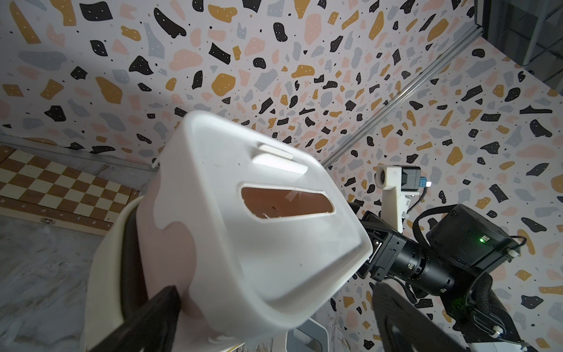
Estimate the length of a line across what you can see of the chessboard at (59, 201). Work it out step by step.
Physical size ≈ 12.3 cm
Opposite edges: (52, 224), (70, 167)
Size in pixels = √((70 - 52)² + (224 - 167)²) = 60 px
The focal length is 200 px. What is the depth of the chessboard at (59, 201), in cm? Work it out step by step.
Distance = focal length × physical size / size in pixels = 200 × 12.3 / 60 = 41.0 cm
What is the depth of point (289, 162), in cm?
19.0
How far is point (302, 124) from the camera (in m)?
0.747
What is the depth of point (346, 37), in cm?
54.5
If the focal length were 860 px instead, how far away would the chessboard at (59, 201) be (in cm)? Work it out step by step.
Distance = focal length × physical size / size in pixels = 860 × 12.3 / 60 = 176.3 cm
